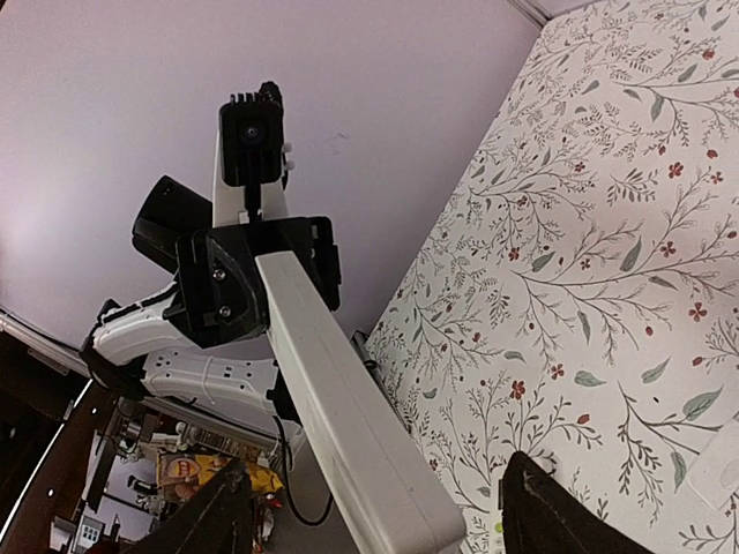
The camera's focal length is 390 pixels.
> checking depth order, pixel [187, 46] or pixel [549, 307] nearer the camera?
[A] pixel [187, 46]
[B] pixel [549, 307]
B
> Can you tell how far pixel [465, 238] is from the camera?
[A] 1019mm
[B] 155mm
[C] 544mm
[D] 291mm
C
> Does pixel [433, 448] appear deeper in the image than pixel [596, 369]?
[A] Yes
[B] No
A
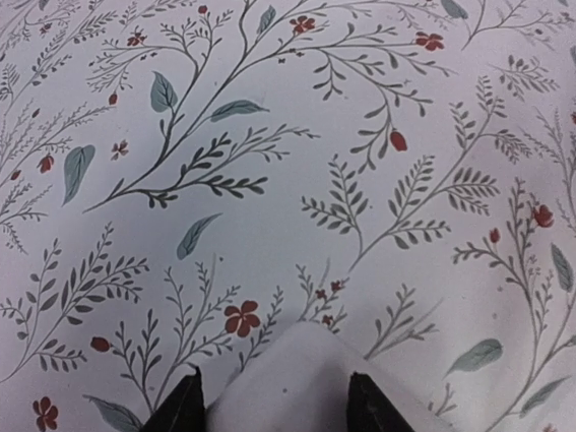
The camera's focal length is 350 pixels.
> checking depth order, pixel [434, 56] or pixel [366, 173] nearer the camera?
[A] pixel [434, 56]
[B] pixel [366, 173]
B
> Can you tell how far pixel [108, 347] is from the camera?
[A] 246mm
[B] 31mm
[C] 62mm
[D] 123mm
D
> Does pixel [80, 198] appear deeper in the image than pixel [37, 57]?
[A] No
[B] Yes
A
